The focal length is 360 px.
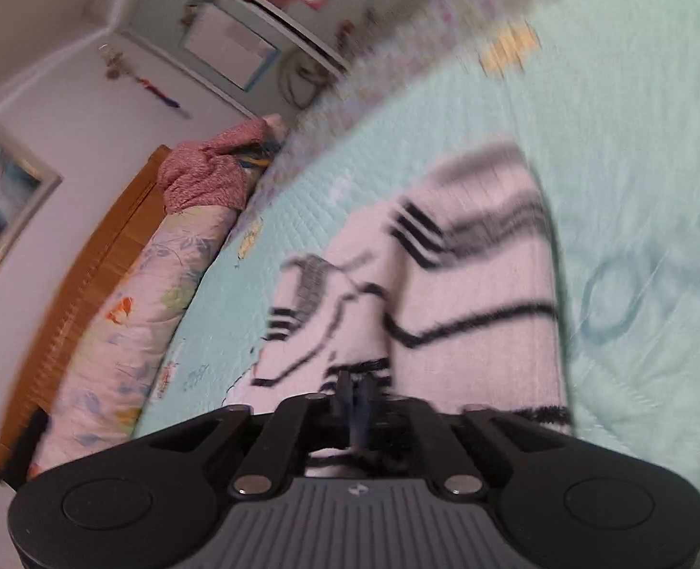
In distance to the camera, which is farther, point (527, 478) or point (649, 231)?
point (649, 231)

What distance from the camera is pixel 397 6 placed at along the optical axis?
1.453 meters

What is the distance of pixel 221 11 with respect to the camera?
5.234 feet

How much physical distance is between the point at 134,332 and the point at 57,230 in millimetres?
1045

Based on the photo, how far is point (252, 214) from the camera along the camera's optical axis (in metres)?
0.868

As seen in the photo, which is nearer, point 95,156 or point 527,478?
point 527,478

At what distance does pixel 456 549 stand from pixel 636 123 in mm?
183

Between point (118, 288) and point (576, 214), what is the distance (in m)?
1.160

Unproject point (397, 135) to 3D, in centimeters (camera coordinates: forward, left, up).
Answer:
(35.4, -5.0, 15.9)

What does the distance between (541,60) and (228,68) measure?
2346 mm

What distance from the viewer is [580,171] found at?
135 mm

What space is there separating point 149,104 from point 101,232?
1004 mm

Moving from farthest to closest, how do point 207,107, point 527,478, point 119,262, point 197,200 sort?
point 207,107 > point 119,262 > point 197,200 > point 527,478

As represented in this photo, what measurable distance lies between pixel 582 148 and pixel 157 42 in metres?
2.738

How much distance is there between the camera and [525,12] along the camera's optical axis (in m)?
0.279

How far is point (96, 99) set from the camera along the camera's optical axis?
4.991ft

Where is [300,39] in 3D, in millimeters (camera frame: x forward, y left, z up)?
(1720, 303, 1438)

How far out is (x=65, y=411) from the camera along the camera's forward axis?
2.155ft

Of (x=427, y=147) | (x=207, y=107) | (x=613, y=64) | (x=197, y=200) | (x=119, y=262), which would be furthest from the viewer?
(x=207, y=107)

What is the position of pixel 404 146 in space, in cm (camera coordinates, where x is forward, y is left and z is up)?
(32.0, -5.1, 13.1)

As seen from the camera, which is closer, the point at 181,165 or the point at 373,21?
the point at 181,165

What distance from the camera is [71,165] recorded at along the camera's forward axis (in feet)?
4.514

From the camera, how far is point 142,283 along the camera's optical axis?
0.906m
